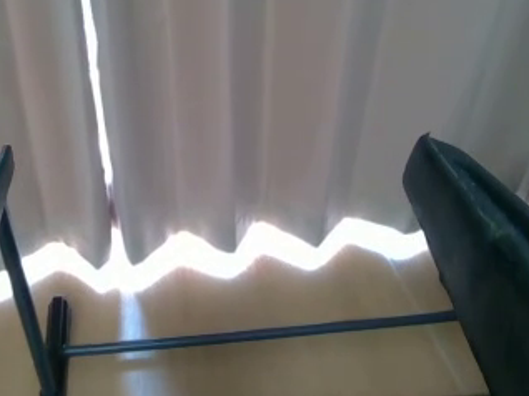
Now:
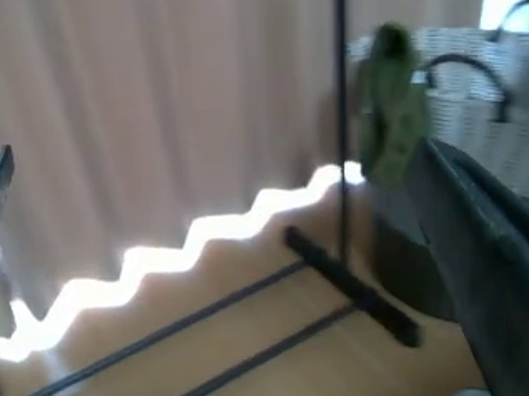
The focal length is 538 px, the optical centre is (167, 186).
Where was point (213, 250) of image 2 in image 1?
[351, 258]
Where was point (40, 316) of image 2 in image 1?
[135, 260]
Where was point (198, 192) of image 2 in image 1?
[359, 190]
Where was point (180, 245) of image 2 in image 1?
[316, 241]
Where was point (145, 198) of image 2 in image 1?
[294, 174]
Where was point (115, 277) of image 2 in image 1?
[230, 247]
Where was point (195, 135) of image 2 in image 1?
[382, 119]
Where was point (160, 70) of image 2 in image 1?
[370, 27]
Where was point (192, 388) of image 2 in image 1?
out of view
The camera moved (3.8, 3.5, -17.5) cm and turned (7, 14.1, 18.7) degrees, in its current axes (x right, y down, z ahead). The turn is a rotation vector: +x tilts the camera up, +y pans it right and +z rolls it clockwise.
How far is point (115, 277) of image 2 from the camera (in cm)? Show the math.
Match in image 1: (230, 247)
Lens distortion: small
Corrected for the turn = (230, 247) rotated by (-7, -14.1, -18.7) degrees = (127, 311)
Parallax in y = 311 - 277 = 34 px
Pixels from centre = 311 - 186 = 125 px
Depth = (focal length * move down - pixels from centre * move ahead) / parallax = (538 * 3.5 - 125 * (-17.5)) / 34 = (1883 - (-2187.5)) / 34 = 4070.5 / 34 = 119.7 cm
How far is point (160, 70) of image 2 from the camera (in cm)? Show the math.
Match in image 1: (370, 27)
Lens distortion: small
Corrected for the turn = (370, 27) rotated by (-7, -14.1, -18.7) degrees = (182, 70)
Parallax in x = 182 - 160 = 22 px
Pixels from centre = 182 - 167 = 15 px
Depth = (focal length * move right - pixels from centre * move ahead) / parallax = (538 * 3.8 - 15 * (-17.5)) / 22 = (2044.4 - (-262.5)) / 22 = 2306.9 / 22 = 104.9 cm
